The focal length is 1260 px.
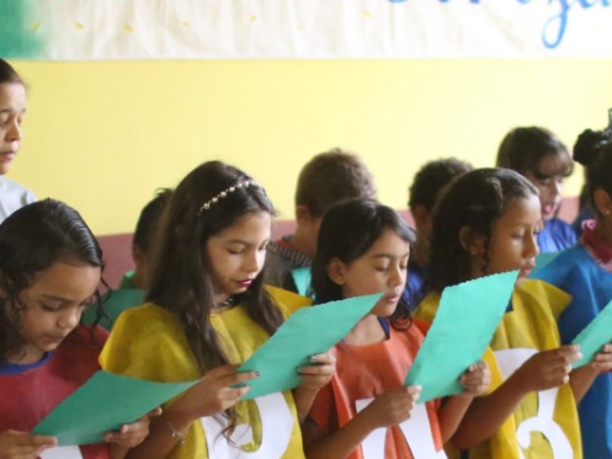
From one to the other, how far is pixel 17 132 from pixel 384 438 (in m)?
0.90

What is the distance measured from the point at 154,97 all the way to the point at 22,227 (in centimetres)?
175

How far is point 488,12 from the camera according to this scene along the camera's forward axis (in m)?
4.33

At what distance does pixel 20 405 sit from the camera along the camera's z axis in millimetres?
1859

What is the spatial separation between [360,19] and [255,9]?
1.30ft

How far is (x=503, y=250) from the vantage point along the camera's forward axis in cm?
233

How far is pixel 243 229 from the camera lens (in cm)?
201

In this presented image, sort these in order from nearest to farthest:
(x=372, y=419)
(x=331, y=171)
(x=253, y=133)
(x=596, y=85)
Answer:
(x=372, y=419)
(x=331, y=171)
(x=253, y=133)
(x=596, y=85)

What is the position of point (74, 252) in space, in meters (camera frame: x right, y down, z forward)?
(-0.34, 0.03, 1.86)

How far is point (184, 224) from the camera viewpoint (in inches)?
80.0

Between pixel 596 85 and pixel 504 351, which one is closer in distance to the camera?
pixel 504 351

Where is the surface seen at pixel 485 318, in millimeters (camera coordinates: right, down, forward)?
(289, 143, 2033)

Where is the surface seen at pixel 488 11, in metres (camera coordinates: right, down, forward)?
(0.62, -0.74, 4.33)

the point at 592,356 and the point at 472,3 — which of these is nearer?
the point at 592,356

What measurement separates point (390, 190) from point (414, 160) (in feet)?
0.43

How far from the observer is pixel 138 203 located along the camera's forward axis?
357 centimetres

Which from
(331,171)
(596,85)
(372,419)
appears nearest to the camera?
(372,419)

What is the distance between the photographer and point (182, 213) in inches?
80.2

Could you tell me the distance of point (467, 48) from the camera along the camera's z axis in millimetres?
4283

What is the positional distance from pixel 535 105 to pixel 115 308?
2343mm

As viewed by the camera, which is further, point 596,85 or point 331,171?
point 596,85

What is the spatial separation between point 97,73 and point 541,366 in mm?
1756

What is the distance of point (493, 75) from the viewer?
436cm
